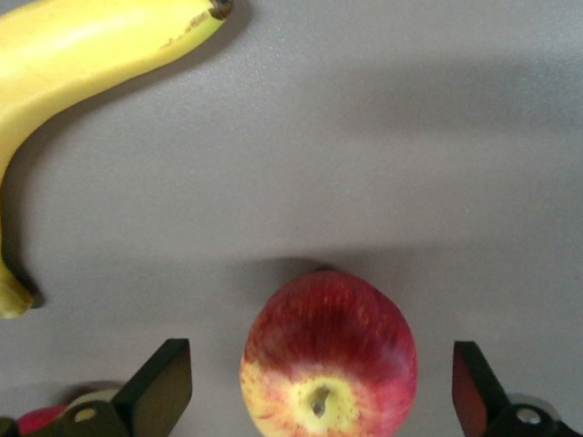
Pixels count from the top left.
Query: Move the jaws to point at the apple @ <329, 361>: how far each way?
Result: 0.3 centimetres to the right, then 0.1 centimetres up.
Query: Please report the distance between the fingertips and the banana @ <64, 66>.
Result: Approx. 14.8 centimetres.
Query: camera to the apple @ <329, 361> distance pls
Result: Approx. 16.5 centimetres.
